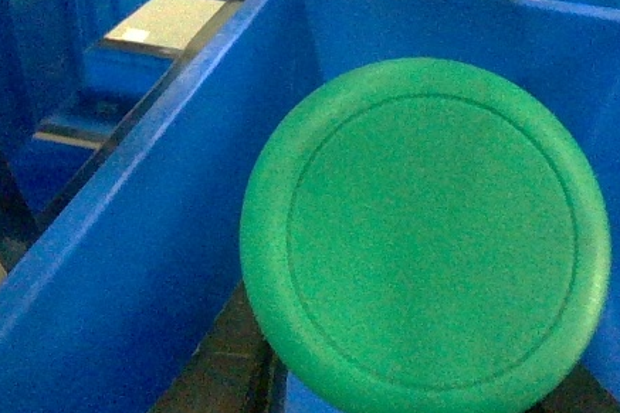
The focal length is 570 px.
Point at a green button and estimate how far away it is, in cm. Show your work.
Pixel: (424, 244)
Opposite edges: (240, 246), (610, 246)
Size in pixels = 610 - 240 = 370 px
True size ≈ 4.2 cm
Distance from the camera = focal length × true size / size in pixels = 570 × 4.2 / 370 = 6.5 cm
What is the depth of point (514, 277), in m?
0.06
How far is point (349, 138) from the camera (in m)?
0.07
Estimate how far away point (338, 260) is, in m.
0.06
